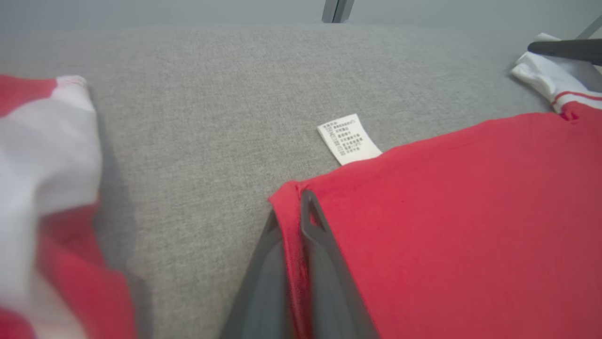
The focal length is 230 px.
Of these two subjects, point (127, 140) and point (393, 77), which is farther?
point (393, 77)

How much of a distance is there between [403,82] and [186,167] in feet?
0.528

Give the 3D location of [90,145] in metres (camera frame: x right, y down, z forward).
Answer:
(-0.072, -0.012, 0.076)

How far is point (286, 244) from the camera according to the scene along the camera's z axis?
78 mm

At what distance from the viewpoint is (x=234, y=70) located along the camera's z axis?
148 mm

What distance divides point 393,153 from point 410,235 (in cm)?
4.6

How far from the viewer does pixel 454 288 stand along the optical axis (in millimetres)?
89

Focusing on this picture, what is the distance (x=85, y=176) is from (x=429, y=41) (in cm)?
29.3

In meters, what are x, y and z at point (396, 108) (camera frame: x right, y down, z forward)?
(0.063, -0.047, 0.150)

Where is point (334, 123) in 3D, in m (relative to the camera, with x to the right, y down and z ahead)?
(0.019, -0.033, 0.132)

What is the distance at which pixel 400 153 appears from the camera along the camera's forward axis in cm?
12.4

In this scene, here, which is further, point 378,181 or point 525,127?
point 525,127

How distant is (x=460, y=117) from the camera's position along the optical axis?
0.158 metres

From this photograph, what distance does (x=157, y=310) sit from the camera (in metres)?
0.073

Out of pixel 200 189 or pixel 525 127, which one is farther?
pixel 525 127

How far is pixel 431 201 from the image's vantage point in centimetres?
11.0

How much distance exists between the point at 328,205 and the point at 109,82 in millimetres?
140

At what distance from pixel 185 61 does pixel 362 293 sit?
0.166m

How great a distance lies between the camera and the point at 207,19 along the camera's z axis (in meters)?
0.405

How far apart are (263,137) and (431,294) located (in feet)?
0.330

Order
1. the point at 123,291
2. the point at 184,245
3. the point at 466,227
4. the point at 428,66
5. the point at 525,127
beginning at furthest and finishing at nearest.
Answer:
1. the point at 428,66
2. the point at 525,127
3. the point at 466,227
4. the point at 184,245
5. the point at 123,291

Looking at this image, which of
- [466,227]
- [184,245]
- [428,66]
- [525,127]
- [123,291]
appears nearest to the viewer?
[123,291]

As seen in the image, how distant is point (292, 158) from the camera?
11.4cm
